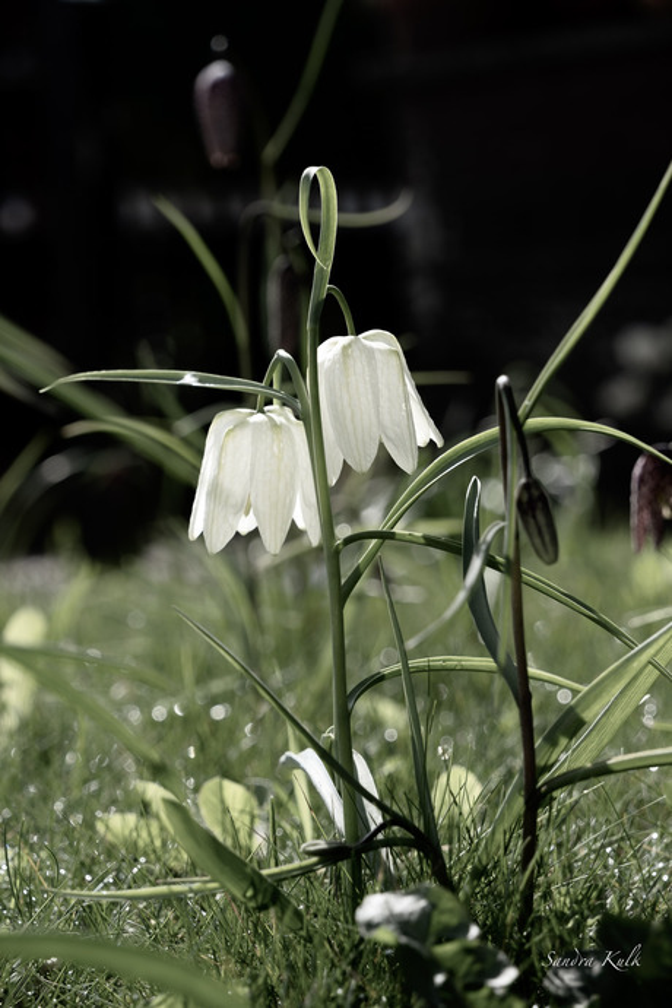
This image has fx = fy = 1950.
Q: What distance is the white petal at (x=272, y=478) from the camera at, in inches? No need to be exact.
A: 21 inches.
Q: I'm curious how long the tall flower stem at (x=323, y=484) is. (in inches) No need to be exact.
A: 8 inches.
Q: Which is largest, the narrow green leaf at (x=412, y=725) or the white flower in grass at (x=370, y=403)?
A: The narrow green leaf.
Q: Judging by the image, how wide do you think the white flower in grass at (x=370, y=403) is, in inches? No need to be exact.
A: 1 inch.
